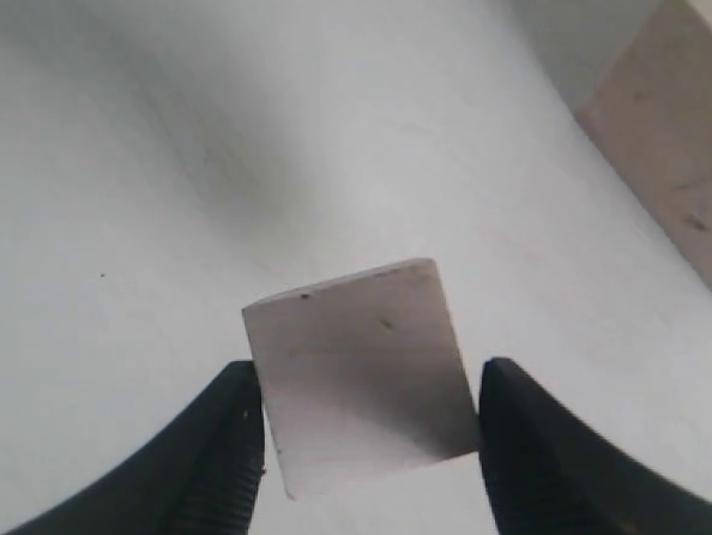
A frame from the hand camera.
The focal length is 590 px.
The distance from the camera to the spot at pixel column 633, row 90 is 0.153 metres.
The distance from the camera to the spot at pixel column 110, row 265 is 0.216 metres.
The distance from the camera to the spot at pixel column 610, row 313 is 0.191 metres.
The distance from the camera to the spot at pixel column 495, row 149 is 0.200 metres.
